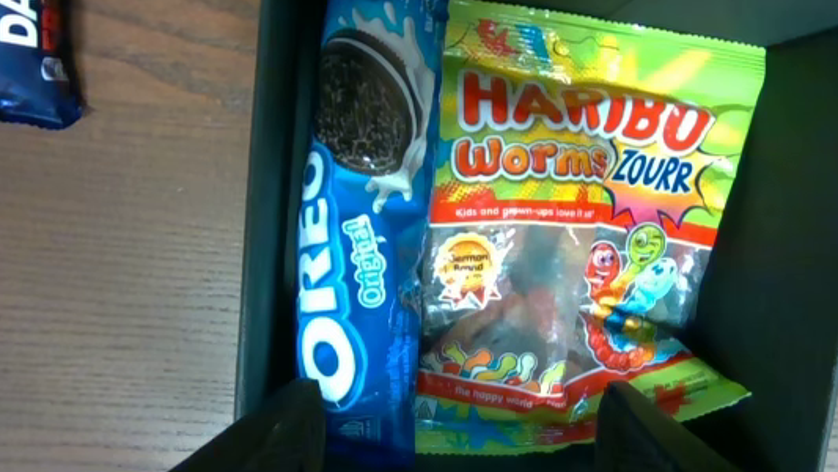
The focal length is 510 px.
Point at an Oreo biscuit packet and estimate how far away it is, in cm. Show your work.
Position in the image: (362, 210)
Edges: (303, 202), (426, 214)
Apparent span = √((426 - 303)² + (214 - 202)²) = 124 px
Actual span ≈ 4.4 cm
Depth = focal length × actual span / apparent span = 510 × 4.4 / 124 = 18.1 cm
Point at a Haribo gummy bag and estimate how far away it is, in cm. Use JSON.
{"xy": [579, 210], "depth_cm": 20.6}
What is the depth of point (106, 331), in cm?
20.2
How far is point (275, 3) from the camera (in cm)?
14.0
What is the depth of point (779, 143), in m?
0.203
